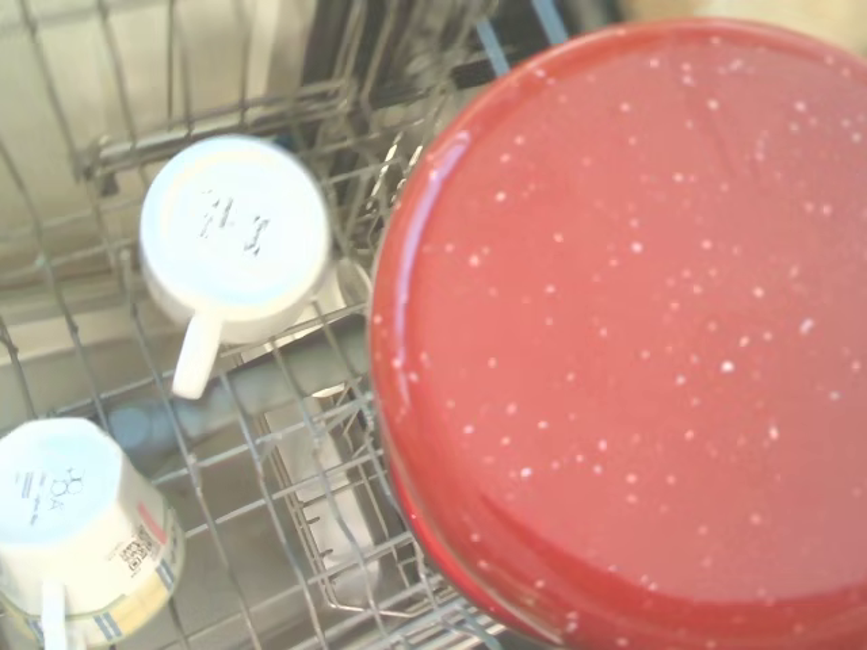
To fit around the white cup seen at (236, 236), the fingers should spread 8.9 centimetres.
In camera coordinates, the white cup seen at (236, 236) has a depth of 39.3 centimetres.
